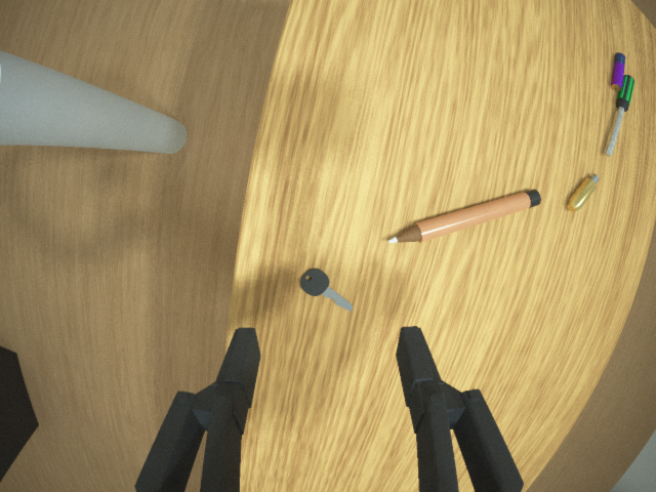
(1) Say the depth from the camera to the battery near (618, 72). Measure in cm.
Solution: 22.7 cm
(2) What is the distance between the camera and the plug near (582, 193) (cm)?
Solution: 24.9 cm
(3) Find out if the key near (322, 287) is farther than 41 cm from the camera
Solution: no
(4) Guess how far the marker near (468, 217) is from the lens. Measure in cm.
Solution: 23.2 cm
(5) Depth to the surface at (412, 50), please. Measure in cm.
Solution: 21.0 cm
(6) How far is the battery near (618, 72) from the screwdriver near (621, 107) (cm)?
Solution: 4.2 cm
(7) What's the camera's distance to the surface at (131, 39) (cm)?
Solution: 65.4 cm
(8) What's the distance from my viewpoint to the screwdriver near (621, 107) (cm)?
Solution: 23.8 cm
